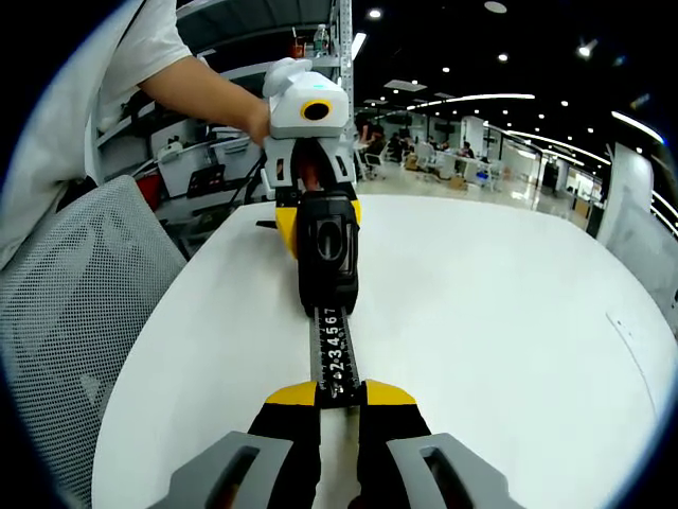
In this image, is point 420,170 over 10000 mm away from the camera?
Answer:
No.
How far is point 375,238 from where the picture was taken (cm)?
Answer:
31.2 cm from the camera.
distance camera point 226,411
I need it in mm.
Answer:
107 mm or so.
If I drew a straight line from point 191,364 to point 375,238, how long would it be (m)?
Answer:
Around 0.269 m.
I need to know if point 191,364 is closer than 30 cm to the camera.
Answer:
Yes.
